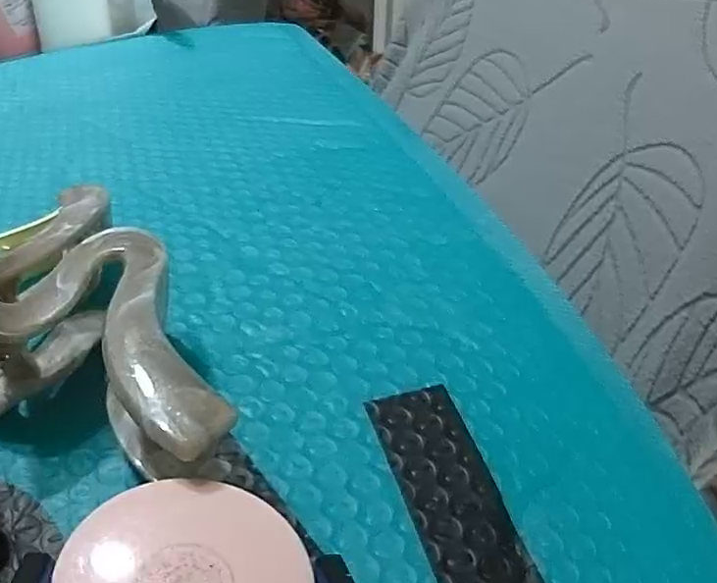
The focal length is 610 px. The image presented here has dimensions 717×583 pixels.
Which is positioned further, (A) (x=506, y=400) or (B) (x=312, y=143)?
(B) (x=312, y=143)

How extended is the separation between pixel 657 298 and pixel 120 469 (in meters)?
0.220

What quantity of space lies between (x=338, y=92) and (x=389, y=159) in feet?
0.265

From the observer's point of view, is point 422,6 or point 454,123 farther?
point 422,6

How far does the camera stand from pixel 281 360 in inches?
6.79

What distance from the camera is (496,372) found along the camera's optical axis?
17.5 cm

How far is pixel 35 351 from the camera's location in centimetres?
14.0

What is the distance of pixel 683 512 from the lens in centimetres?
14.2

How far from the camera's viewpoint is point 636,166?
0.266 metres

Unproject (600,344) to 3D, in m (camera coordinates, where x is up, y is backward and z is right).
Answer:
(-0.014, -0.187, 0.080)

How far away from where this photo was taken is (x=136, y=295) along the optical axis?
0.449 feet

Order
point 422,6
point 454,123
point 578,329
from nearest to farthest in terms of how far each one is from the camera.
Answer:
point 578,329 < point 454,123 < point 422,6

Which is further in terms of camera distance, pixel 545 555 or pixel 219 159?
pixel 219 159

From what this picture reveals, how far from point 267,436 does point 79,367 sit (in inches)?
2.38

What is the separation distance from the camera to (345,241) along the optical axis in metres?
0.219

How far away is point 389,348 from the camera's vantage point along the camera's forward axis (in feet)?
0.588

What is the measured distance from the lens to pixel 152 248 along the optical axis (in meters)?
0.152

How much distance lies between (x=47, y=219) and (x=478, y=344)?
14.0 cm

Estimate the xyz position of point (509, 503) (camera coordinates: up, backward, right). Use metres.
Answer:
(-0.050, -0.141, 0.040)

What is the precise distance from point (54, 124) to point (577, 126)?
279 mm

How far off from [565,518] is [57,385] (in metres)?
0.136

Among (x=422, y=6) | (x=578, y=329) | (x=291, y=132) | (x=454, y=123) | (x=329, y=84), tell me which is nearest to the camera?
(x=578, y=329)

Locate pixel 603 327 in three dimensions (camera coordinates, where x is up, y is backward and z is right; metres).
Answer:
(-0.011, -0.262, 0.114)
